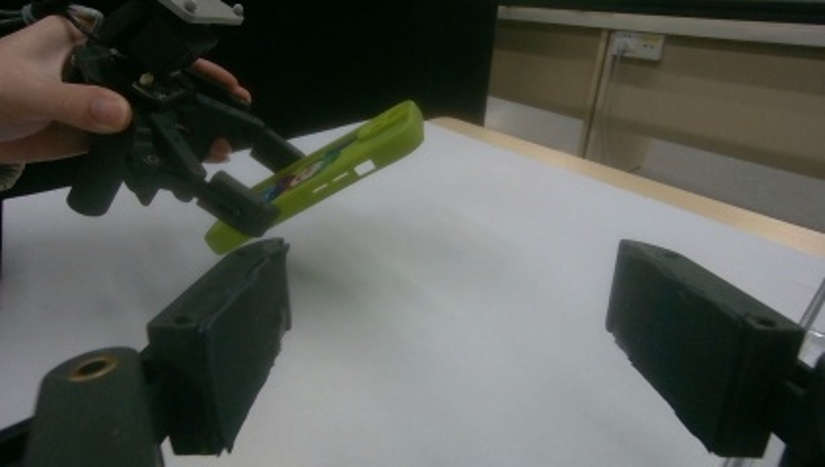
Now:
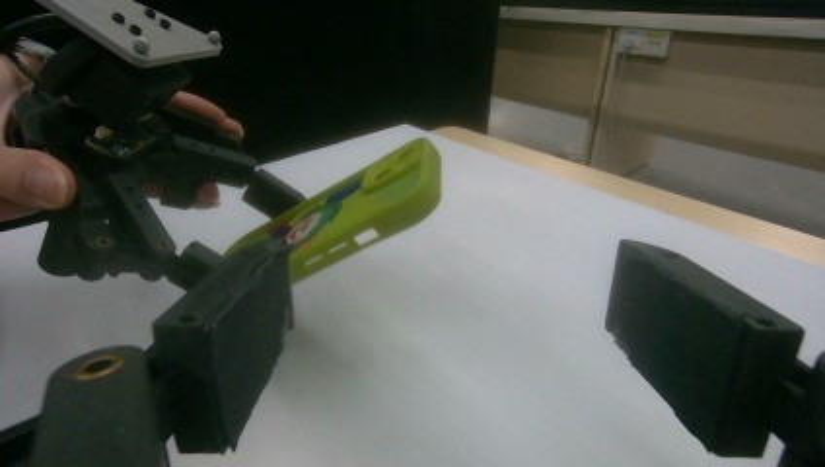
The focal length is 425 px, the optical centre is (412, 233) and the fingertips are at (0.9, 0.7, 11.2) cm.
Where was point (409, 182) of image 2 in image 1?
[398, 127]
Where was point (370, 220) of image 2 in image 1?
[367, 154]
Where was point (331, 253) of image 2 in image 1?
[335, 181]
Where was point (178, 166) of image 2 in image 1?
[198, 120]
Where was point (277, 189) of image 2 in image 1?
[281, 146]
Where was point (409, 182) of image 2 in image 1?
[398, 127]
